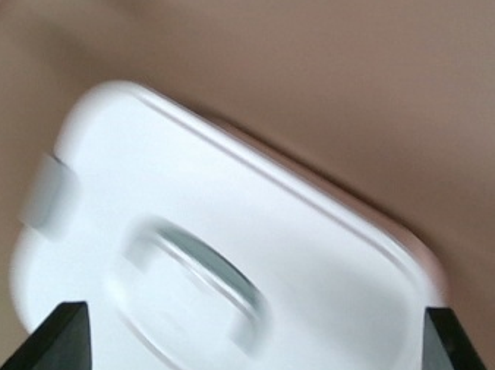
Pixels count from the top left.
In the gripper's forward direction, the gap from the tips to the box at <268, 215> measures 8.4 inches.
